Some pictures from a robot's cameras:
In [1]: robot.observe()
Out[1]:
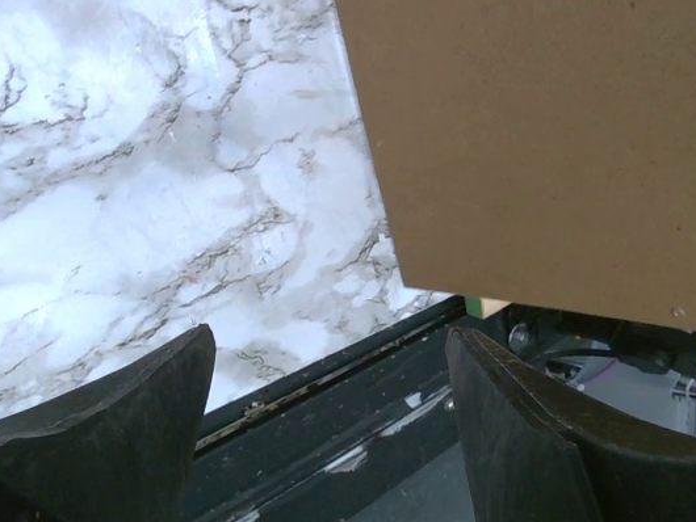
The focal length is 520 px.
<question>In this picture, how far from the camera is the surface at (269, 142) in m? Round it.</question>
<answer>0.32 meters</answer>
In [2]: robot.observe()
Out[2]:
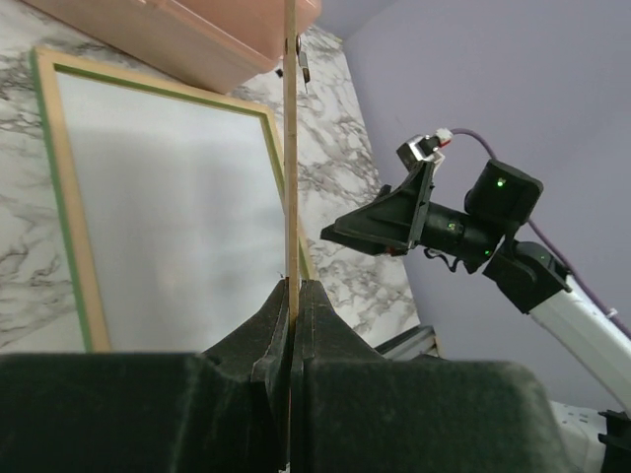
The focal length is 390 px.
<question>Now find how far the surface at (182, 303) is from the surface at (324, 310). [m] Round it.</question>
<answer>0.38 meters</answer>
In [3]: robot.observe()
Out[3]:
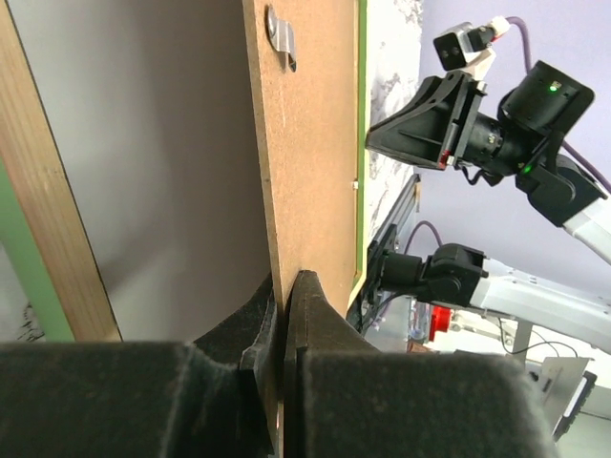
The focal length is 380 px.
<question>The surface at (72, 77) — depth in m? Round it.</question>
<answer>0.13 meters</answer>
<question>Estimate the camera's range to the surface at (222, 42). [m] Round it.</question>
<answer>0.19 meters</answer>
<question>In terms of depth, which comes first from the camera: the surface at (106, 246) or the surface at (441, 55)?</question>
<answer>The surface at (106, 246)</answer>
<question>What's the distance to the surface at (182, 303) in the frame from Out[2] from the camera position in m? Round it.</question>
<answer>0.45 meters</answer>
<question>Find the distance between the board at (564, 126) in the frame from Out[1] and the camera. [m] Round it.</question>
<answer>0.25 meters</answer>
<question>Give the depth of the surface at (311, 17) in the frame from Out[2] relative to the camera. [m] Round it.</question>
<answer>0.45 meters</answer>
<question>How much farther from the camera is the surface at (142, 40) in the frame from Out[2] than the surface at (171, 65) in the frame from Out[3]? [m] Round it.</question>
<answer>0.29 meters</answer>
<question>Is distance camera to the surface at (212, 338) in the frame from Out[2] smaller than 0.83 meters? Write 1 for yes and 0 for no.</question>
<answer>1</answer>
